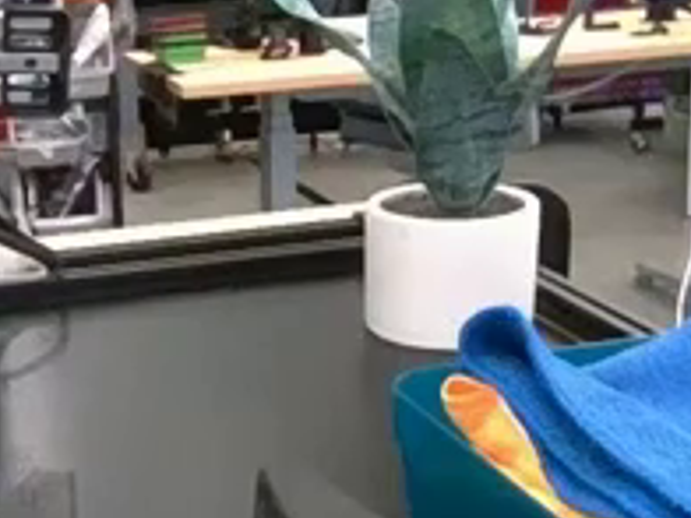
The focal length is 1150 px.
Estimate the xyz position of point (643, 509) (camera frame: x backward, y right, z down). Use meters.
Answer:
(-0.337, 0.078, 0.069)

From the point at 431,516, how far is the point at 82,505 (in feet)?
0.491

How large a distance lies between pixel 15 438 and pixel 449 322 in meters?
0.245

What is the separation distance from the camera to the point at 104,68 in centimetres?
220.5

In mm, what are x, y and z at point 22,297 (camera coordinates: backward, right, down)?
(-719, -208, 24)

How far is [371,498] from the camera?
494 mm

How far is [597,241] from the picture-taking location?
3.661 meters

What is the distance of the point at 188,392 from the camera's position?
1.952 feet

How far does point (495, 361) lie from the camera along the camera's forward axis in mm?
406

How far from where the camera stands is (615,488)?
1.128 ft

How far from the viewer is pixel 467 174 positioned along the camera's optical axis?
64.8 cm

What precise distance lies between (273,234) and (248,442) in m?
0.305

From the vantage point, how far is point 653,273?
3337mm

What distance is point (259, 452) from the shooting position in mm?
530

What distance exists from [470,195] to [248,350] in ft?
0.480

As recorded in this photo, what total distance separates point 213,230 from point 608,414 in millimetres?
505

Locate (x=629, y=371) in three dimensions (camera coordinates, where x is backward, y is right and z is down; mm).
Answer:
(-428, 93, 40)
